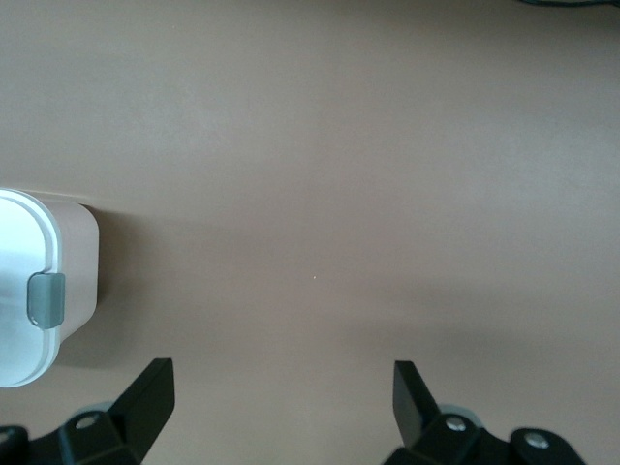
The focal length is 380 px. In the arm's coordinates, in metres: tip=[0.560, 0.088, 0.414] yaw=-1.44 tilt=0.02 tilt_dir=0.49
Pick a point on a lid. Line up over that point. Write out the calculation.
Lid: pixel (31, 276)
Spot straight below the gripper: (304, 245)
Error right in the image ~ -0.309 m
Error up in the image ~ -0.010 m
Image right, in the arm's axes = (cos(yaw), sin(yaw)) = (cos(-1.44), sin(-1.44)) = (0.130, -0.991)
Image up, in the arm's axes = (-sin(yaw), cos(yaw)) = (0.991, 0.130)
Move = error right * image right + error up * image up = -0.309 * (0.130, -0.991) + (-0.010) * (0.991, 0.130) = (-0.050, 0.305) m
New position = tip + move = (0.560, 0.088) + (-0.050, 0.305) = (0.510, 0.393) m
Length of the move = sqrt((-0.050)**2 + 0.305**2) = 0.309 m
Lined up to begin with (within 0.02 m)? 0.309 >= 0.02, so no
